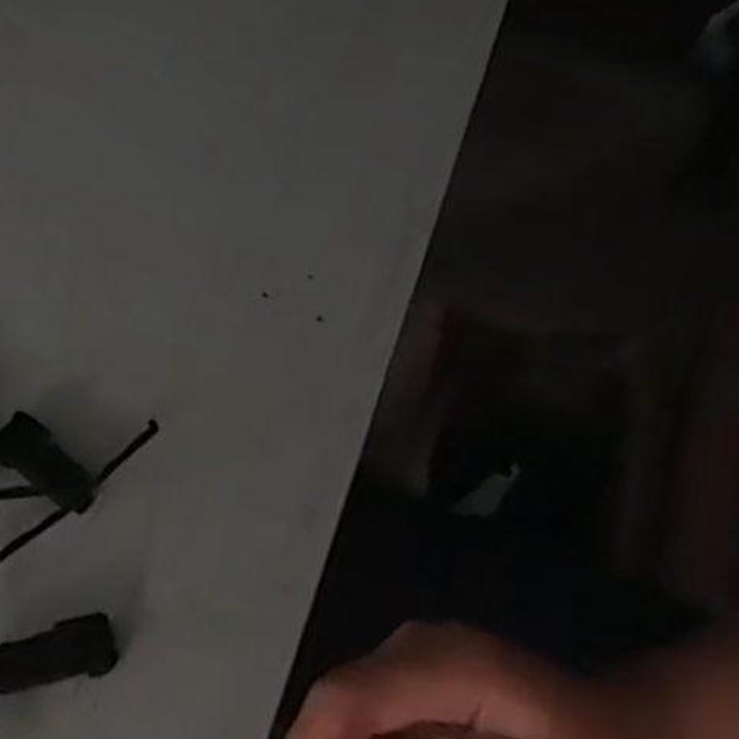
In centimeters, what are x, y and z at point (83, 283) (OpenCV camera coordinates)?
(-13.4, -4.0, 49.6)

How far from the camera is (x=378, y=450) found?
2.754 feet

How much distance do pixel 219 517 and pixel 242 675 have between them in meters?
0.064

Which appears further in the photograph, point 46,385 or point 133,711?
point 46,385

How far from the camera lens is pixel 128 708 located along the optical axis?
391 mm

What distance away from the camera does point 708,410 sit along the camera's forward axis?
826 millimetres

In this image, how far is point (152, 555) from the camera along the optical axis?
0.419m

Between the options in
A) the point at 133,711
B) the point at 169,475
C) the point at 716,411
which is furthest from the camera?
the point at 716,411

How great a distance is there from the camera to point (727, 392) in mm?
833

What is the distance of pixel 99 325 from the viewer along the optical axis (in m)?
0.473

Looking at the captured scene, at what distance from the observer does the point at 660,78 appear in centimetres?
120.8

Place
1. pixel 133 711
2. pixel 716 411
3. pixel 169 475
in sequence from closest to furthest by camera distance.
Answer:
pixel 133 711, pixel 169 475, pixel 716 411

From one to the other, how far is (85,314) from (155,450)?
0.267ft

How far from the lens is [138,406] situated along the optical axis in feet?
1.473

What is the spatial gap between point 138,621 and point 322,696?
145 millimetres

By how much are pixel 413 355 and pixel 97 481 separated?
1.534 feet

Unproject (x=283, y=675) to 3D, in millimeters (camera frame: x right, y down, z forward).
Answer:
(-32, 114, 402)

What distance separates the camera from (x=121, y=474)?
43.2cm

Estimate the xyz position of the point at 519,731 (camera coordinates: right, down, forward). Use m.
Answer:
(0.040, 0.098, 0.303)

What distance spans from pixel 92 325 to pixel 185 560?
0.120m

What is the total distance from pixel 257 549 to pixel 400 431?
0.421m

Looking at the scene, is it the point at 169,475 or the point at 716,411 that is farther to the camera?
the point at 716,411
